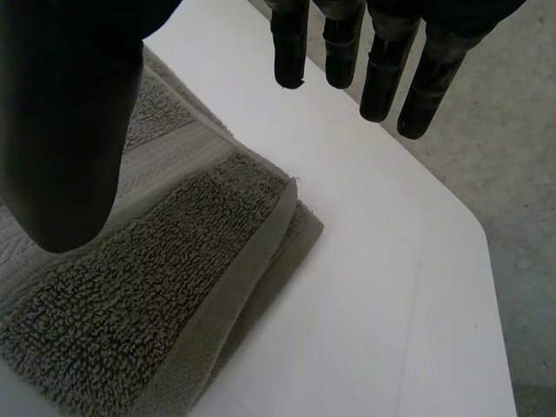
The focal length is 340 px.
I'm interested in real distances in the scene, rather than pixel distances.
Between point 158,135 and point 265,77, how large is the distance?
242mm

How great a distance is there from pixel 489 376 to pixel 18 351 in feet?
1.178

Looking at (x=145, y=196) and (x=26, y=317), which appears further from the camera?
(x=145, y=196)

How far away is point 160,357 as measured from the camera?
139 millimetres

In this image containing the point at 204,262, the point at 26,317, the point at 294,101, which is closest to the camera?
the point at 26,317

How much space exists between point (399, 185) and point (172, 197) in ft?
1.143

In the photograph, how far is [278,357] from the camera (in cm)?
18.3

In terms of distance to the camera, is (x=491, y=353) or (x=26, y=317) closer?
(x=26, y=317)

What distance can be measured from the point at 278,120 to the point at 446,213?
312 millimetres

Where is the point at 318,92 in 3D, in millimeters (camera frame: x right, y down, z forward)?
(64, -167, 505)

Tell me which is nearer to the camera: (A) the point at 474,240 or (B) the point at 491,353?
(B) the point at 491,353

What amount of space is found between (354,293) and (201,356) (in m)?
0.141

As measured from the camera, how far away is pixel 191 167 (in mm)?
215

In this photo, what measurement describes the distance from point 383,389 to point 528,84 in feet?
1.683

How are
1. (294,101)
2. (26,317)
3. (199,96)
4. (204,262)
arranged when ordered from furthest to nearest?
1. (294,101)
2. (199,96)
3. (204,262)
4. (26,317)

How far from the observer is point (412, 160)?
580 millimetres

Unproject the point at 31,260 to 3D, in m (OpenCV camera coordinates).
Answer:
(-0.095, 0.021, 0.132)

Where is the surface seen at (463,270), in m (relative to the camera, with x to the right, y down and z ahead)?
(0.232, 0.080, 0.419)

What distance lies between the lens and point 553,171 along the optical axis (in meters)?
0.532

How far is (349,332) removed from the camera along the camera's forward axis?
229mm

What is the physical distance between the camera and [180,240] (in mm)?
177

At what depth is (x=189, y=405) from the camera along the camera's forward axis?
140 millimetres

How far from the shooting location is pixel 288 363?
0.184m
